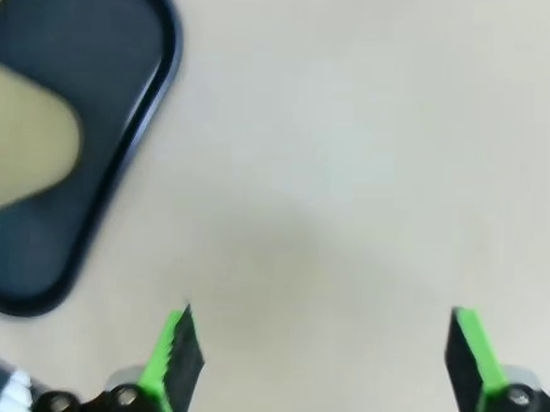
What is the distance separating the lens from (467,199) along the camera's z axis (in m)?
0.328

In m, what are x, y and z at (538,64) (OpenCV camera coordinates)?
(0.215, -0.117, 0.321)

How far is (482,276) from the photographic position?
13.32 inches

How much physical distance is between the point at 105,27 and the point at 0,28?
8.4cm

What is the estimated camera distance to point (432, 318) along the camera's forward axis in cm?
33.8

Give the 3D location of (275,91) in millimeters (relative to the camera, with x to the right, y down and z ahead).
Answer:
(0, -77, 302)

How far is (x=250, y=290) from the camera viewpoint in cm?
31.8

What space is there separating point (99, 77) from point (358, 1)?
0.188 m

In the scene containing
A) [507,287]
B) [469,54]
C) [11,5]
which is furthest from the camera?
[507,287]

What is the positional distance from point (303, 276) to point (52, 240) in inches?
7.06

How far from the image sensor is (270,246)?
1.036 ft

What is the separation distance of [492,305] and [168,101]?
29.8 cm

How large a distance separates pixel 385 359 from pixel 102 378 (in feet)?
0.716

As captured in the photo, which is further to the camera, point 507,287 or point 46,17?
point 507,287

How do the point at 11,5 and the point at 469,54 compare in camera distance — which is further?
the point at 469,54

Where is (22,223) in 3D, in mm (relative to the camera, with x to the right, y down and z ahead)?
(-179, 13, 289)

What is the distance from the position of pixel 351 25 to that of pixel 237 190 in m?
0.140

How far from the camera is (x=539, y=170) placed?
0.333 metres

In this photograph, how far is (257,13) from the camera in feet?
0.964

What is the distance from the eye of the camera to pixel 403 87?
1.022 ft

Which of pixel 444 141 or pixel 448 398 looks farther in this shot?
pixel 448 398

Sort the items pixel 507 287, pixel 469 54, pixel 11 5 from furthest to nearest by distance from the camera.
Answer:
1. pixel 507 287
2. pixel 469 54
3. pixel 11 5

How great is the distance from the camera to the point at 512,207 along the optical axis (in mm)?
334
